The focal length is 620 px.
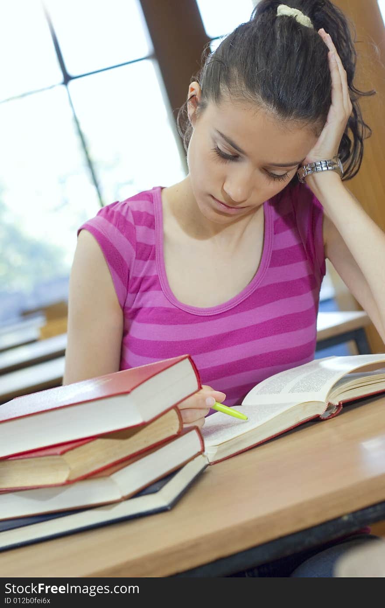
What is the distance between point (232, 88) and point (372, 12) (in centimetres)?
65

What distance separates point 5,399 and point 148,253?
95cm

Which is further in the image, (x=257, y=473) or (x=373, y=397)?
(x=373, y=397)

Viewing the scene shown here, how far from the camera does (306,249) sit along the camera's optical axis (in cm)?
129

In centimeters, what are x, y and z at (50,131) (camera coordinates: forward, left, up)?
(347, 80, 96)

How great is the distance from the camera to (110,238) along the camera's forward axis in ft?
3.90

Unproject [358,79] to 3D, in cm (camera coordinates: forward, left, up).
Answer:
(139, -37, 50)

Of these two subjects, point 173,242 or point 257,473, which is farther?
point 173,242

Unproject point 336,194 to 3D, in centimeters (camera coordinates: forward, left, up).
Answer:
(117, -27, 21)

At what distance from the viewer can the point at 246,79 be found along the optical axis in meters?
1.02

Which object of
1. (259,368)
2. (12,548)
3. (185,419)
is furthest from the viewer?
(259,368)

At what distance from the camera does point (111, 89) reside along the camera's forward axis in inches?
127

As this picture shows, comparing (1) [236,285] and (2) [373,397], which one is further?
(1) [236,285]

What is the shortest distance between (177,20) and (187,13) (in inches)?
2.1

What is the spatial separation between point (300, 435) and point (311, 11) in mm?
846

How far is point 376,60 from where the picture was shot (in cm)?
142

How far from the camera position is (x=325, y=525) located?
0.54 m

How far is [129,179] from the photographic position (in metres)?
3.40

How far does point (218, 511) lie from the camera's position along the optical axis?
22.5 inches

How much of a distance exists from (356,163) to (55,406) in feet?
3.25

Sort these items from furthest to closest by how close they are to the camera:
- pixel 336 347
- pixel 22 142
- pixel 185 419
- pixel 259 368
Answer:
1. pixel 22 142
2. pixel 336 347
3. pixel 259 368
4. pixel 185 419

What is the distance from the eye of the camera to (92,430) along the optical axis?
59 centimetres

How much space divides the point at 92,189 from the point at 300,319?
246cm
